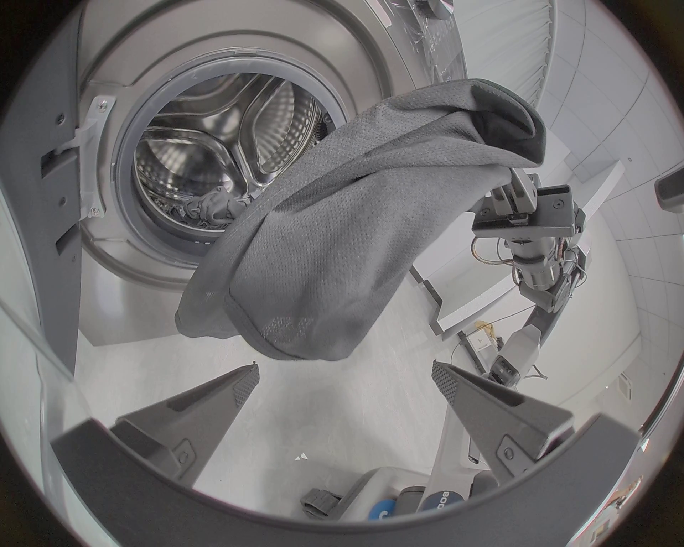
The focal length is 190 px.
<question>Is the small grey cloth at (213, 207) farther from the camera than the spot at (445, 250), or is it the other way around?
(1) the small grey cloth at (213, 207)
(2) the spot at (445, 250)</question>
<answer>2</answer>
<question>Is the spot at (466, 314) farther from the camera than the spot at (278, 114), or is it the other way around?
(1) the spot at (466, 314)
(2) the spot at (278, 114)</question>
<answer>1</answer>
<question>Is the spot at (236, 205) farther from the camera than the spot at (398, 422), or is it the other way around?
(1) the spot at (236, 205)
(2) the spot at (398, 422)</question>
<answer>2</answer>
